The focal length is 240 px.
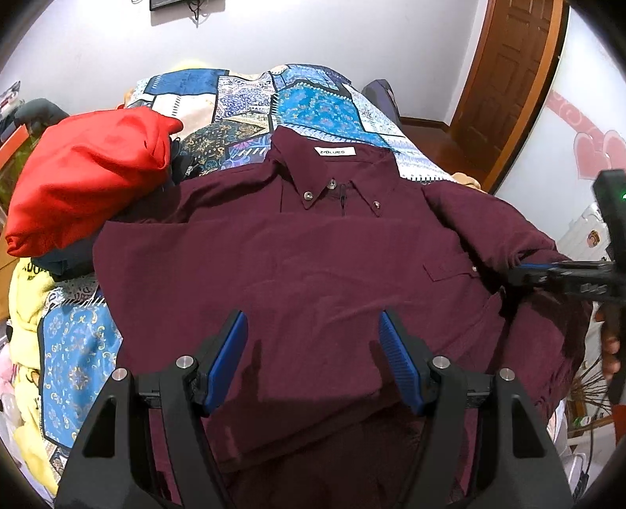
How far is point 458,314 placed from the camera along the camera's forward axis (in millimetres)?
184

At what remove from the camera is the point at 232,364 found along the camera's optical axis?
86 millimetres

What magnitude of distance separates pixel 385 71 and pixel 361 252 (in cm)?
167.8

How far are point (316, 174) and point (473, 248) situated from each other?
20.3 centimetres

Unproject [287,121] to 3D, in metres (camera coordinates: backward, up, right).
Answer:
(-0.371, 0.228, -0.044)

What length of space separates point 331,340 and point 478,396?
0.105m

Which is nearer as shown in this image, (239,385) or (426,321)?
(239,385)

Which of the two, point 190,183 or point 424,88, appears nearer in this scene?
point 190,183

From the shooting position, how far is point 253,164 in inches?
10.55

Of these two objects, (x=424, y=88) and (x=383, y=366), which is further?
(x=424, y=88)

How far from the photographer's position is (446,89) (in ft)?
4.731

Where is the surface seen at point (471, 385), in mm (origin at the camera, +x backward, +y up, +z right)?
(-61, -45, 54)

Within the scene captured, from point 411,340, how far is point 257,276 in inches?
5.34

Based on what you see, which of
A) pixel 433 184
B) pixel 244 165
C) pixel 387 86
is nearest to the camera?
pixel 244 165

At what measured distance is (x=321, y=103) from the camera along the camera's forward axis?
0.494m

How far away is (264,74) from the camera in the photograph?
56.4cm

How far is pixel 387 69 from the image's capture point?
4.079ft

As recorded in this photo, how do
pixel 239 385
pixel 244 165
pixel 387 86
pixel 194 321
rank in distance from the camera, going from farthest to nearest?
pixel 387 86, pixel 244 165, pixel 194 321, pixel 239 385

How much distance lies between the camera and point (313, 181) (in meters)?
0.263

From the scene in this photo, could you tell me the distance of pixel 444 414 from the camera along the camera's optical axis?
48 millimetres

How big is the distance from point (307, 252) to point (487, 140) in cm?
200.2

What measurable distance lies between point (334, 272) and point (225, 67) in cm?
140.0

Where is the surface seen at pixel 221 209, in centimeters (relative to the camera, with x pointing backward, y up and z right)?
(-24.6, 4.8, -9.8)
